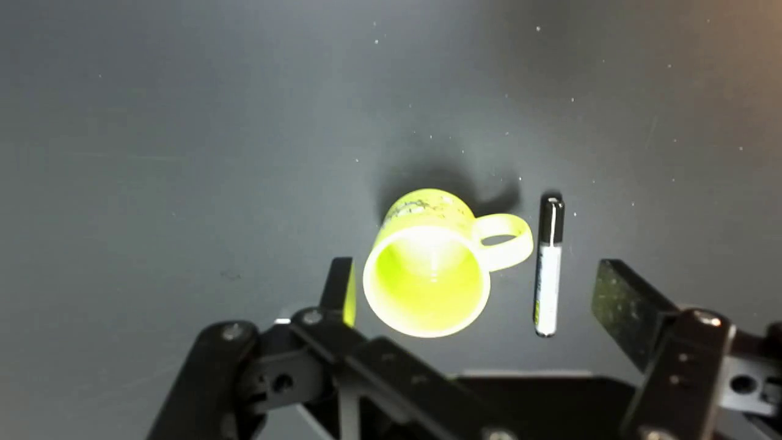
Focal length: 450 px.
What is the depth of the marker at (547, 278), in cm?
40.4
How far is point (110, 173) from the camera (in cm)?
40.7
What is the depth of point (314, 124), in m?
0.37
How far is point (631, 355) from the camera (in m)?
0.14
